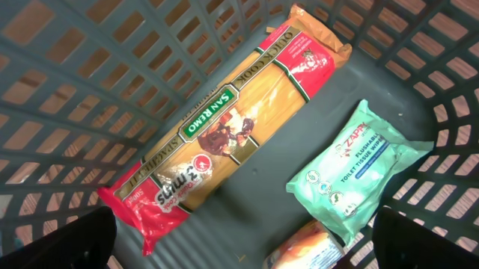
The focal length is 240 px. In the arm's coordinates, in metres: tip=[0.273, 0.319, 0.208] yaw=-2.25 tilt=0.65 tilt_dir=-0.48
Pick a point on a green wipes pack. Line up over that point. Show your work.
Green wipes pack: at (337, 187)
Spot straight below the gripper: (262, 194)
Gap right in the picture: about 0.076 m
Gap up in the picture: about 0.010 m
Picture right, in the arm's axes = (cos(yaw), sin(yaw)) = (cos(-2.25), sin(-2.25)) = (-0.628, -0.778)
Picture up, in the arm's axes = (-sin(yaw), cos(yaw)) = (0.778, -0.628)
Move = gap right * picture right + gap up * picture up = 0.076 * (-0.628, -0.778) + 0.010 * (0.778, -0.628) = (-0.040, -0.065) m
New position = tip + move = (0.273, 0.319) + (-0.040, -0.065) = (0.233, 0.254) m
Length of the move = sqrt((-0.040)^2 + (-0.065)^2) = 0.076 m
Lined up before the move (within 0.02 m)? 0.076 >= 0.02, so no
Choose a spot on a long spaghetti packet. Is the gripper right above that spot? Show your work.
Long spaghetti packet: at (272, 84)
Spot straight below the gripper: (262, 194)
Gap right in the picture: about 0.012 m
Gap up in the picture: about 0.117 m
Picture right, in the arm's axes = (cos(yaw), sin(yaw)) = (cos(-2.25), sin(-2.25)) = (-0.628, -0.778)
Picture up, in the arm's axes = (-sin(yaw), cos(yaw)) = (0.778, -0.628)
Move = gap right * picture right + gap up * picture up = 0.012 * (-0.628, -0.778) + 0.117 * (0.778, -0.628) = (0.083, -0.083) m
New position = tip + move = (0.273, 0.319) + (0.083, -0.083) = (0.356, 0.236) m
Length of the move = sqrt(0.083^2 + (-0.083)^2) = 0.117 m
Lined up (within 0.02 m)? 0.117 >= 0.02, so no
